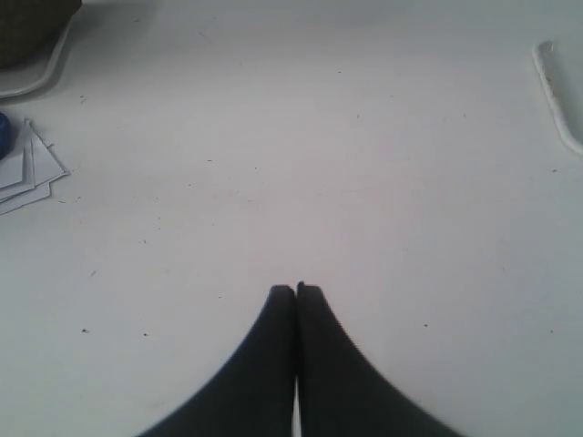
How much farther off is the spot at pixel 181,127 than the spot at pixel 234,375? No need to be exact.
13 inches behind.
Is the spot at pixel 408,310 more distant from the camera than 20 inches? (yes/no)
no
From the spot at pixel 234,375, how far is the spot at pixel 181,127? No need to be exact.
About 14 inches.
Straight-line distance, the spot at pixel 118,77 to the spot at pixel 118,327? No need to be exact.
Approximately 12 inches.
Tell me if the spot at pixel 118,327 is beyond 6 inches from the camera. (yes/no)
yes
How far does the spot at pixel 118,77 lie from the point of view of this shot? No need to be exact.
19 inches or so.
